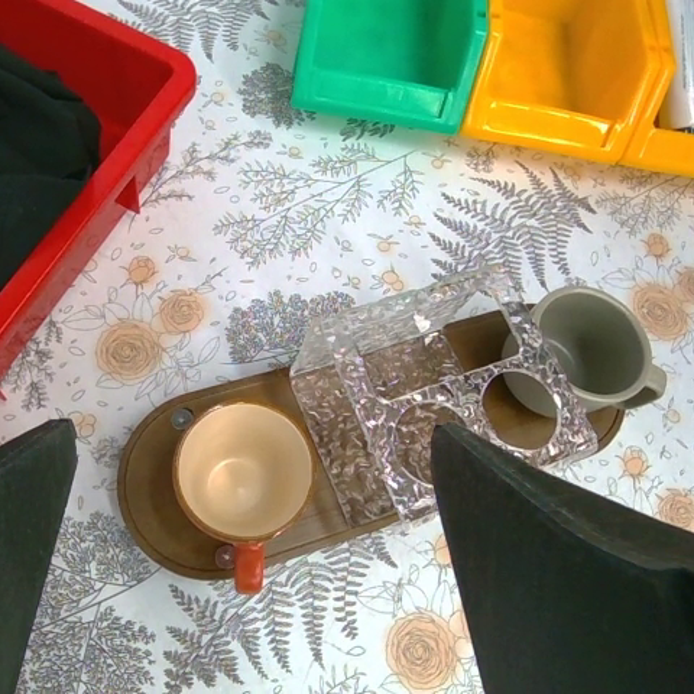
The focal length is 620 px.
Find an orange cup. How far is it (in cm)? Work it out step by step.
Pixel: (245, 466)
Edges: (176, 455), (293, 521)
Size in the image = sqrt((293 - 176)^2 + (521 - 455)^2) = 134 px
Actual size: about 5.9 cm
Depth = focal length * actual size / size in the image = 620 * 5.9 / 134 = 27.3 cm
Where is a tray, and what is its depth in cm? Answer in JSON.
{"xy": [177, 545], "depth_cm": 31.4}
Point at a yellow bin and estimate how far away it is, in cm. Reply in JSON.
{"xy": [573, 75], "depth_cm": 49.7}
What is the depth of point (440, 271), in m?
0.425
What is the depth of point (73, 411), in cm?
36.0
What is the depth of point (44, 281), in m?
0.308
